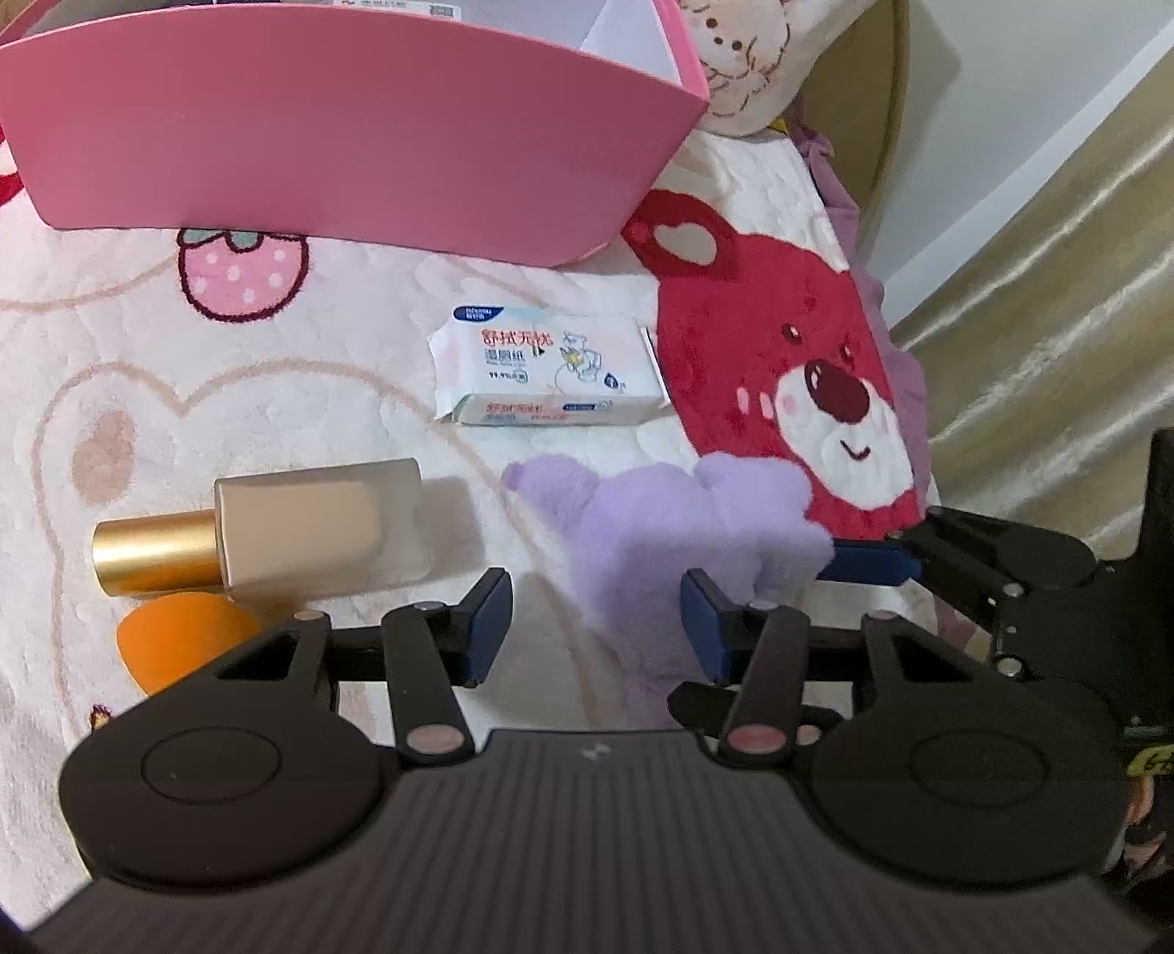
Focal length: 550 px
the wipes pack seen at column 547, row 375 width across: 4cm
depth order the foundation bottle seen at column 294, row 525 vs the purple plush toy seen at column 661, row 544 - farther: the purple plush toy
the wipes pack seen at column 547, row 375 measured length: 9cm
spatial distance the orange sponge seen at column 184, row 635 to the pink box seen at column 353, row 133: 17cm
